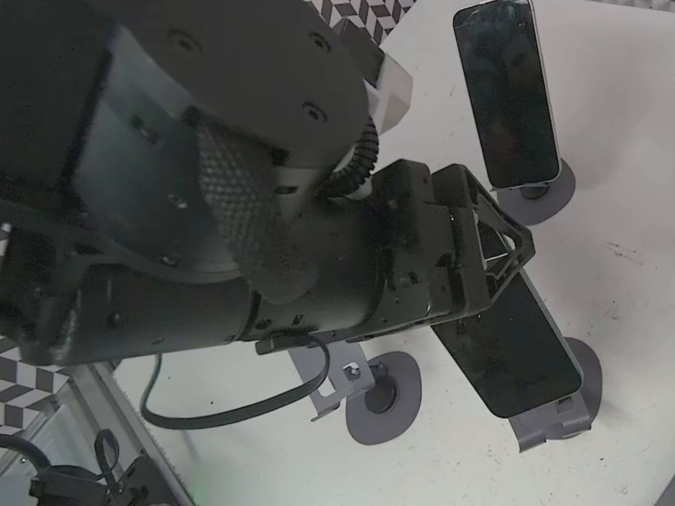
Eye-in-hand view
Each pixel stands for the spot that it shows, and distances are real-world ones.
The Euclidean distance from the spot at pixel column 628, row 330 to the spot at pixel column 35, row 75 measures 0.38m.
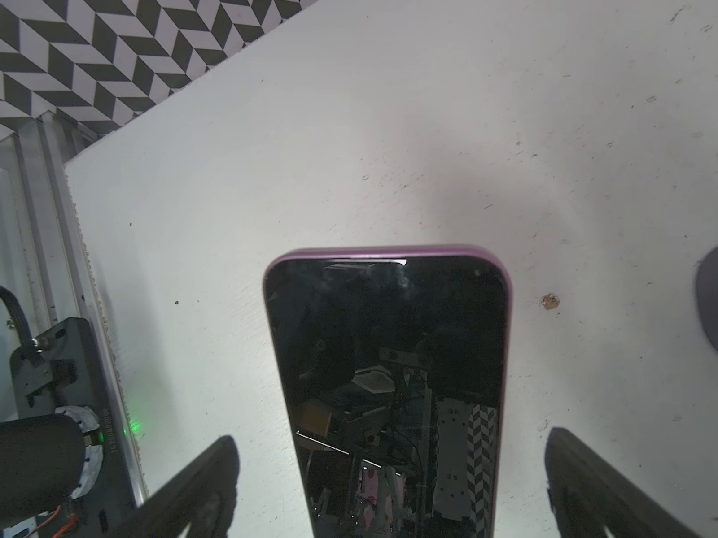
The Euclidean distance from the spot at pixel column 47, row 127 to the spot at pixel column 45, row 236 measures 0.12m.
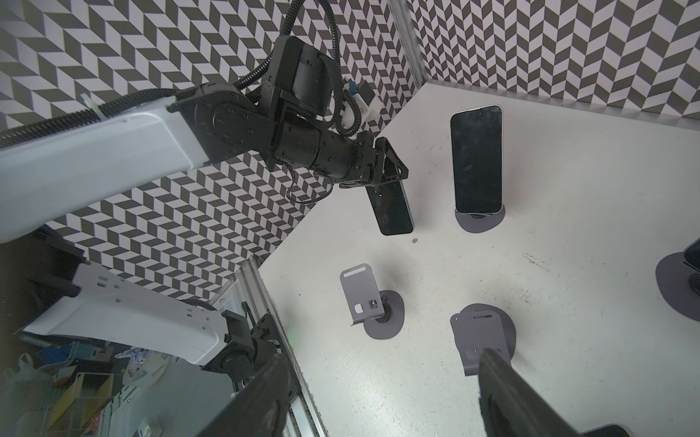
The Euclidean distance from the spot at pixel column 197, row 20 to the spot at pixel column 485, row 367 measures 0.65m.
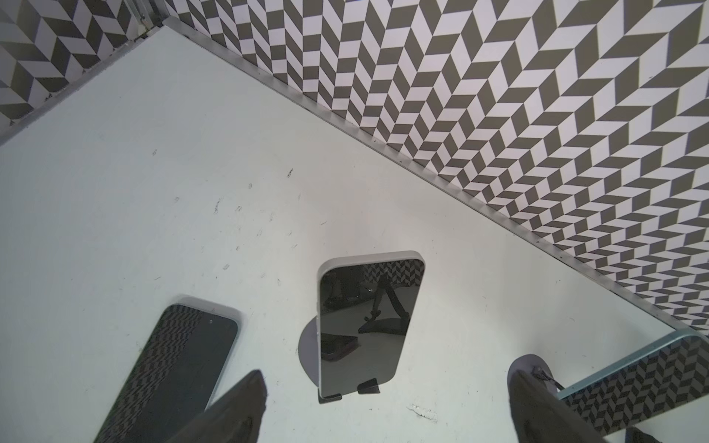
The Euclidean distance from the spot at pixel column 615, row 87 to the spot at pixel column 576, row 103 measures 0.03m.
